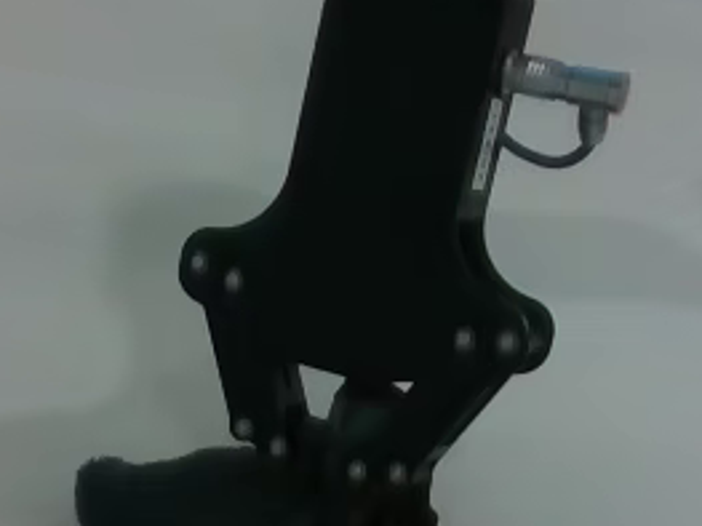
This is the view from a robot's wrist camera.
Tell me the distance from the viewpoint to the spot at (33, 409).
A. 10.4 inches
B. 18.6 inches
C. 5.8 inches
B. 18.6 inches
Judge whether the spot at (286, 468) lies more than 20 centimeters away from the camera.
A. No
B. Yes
B. Yes
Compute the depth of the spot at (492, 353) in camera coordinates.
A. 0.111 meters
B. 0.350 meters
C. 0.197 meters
B. 0.350 meters
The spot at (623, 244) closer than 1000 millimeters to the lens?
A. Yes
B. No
A. Yes
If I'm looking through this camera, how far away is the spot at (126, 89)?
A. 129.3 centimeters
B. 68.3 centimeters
B. 68.3 centimeters
